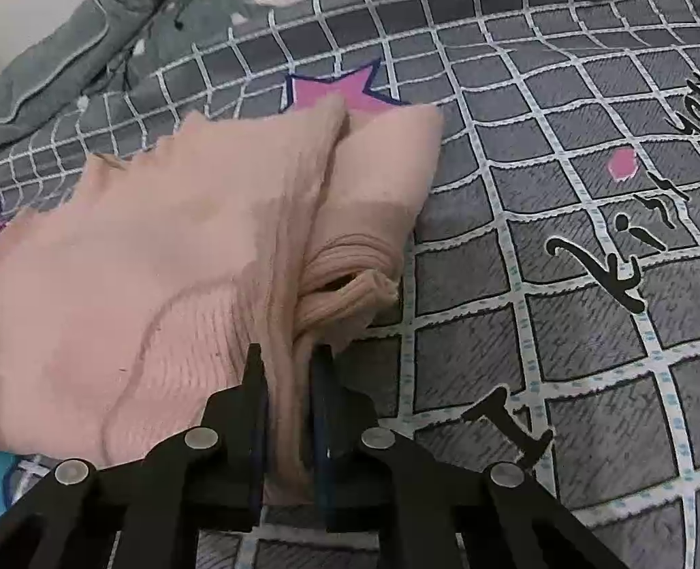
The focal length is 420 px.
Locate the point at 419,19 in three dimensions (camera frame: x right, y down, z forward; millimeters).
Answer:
(63, -209, 286)

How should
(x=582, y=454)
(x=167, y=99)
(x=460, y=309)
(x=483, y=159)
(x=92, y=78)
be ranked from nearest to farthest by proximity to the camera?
(x=582, y=454)
(x=460, y=309)
(x=483, y=159)
(x=167, y=99)
(x=92, y=78)

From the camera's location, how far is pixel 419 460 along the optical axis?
0.07m

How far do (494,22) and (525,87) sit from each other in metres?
0.11

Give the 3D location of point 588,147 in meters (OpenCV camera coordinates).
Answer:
(0.119, -0.063, 0.174)

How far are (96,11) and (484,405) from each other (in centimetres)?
57.4

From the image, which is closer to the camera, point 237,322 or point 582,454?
point 582,454

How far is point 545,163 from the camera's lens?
0.583ft

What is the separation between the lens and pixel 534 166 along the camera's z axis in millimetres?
180

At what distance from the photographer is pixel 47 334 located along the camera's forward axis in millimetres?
154

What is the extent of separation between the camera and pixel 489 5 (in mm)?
266

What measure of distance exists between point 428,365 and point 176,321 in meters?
0.09

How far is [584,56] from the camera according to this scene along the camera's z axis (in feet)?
0.70

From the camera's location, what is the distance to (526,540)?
0.182 feet

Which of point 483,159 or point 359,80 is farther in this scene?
point 359,80

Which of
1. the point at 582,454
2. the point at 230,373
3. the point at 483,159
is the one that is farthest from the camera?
the point at 483,159

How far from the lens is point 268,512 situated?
0.12 m

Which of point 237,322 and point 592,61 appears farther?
point 592,61

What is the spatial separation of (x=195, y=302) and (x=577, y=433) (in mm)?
126

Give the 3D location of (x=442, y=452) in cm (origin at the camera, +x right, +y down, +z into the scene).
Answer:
(2.8, 4.9, 11.5)

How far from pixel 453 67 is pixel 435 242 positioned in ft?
0.52

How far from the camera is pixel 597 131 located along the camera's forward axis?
0.18m

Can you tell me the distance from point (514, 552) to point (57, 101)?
1.877 feet
